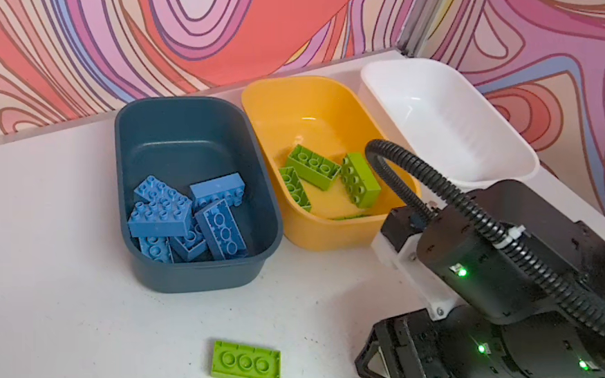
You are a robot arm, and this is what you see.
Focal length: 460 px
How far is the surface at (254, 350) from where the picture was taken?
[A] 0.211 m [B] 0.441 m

B

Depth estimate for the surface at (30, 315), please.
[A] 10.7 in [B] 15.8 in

B

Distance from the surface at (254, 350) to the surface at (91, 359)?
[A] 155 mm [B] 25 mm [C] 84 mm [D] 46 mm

A

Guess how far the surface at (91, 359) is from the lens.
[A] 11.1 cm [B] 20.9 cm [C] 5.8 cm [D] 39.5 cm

D

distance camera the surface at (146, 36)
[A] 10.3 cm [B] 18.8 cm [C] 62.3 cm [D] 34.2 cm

C

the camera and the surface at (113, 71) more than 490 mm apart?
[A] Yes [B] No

A

